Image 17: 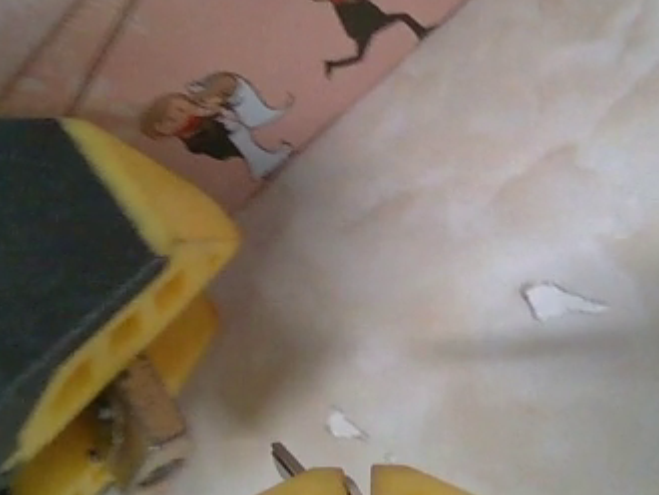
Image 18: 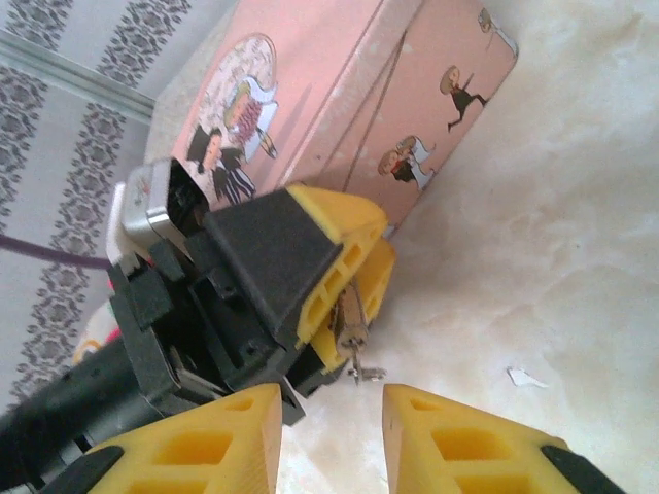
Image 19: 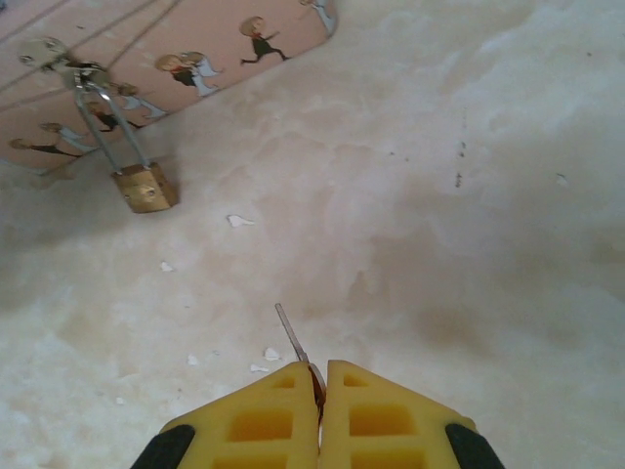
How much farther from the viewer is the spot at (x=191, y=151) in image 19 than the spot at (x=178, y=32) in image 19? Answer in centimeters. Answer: Approx. 5.2 cm
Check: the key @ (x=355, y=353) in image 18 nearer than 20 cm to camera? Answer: Yes
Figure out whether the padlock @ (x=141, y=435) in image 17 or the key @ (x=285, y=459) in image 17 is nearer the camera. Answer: The padlock
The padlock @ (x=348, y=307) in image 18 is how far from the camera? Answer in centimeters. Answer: Approx. 16.0 cm
